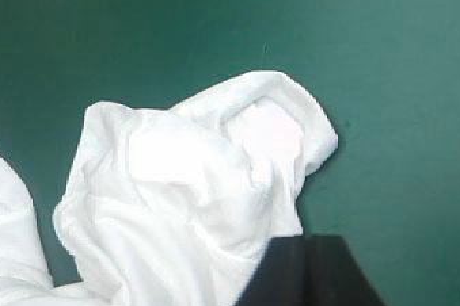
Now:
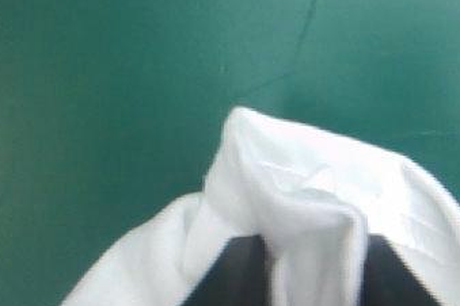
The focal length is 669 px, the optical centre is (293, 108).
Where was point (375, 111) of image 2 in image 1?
[318, 213]
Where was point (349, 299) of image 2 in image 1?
moved
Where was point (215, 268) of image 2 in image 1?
on the gripper
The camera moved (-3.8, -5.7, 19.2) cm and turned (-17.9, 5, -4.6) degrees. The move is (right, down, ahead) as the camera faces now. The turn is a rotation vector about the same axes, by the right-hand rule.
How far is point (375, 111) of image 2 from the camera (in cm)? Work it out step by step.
Match in image 1: (318, 213)
Lens distortion: small
With the camera's turn undone = (318, 213) rotated by (17.9, -5, 4.6) degrees = (259, 2)
Shift in x = 259 - 375 = -116 px
Pixels from centre = 259 - 293 = -34 px
Depth = (focal length * move right - pixels from centre * move ahead) / shift = (669 * (-3.8) - (-34) * 19.2) / (-116) = (-2542.2 - (-652.8)) / (-116) = -1889.4 / (-116) = 16.3 cm
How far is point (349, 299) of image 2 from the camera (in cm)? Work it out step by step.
Match in image 1: it moved, so can't triangulate
Depth by eye ~ 10.4 cm
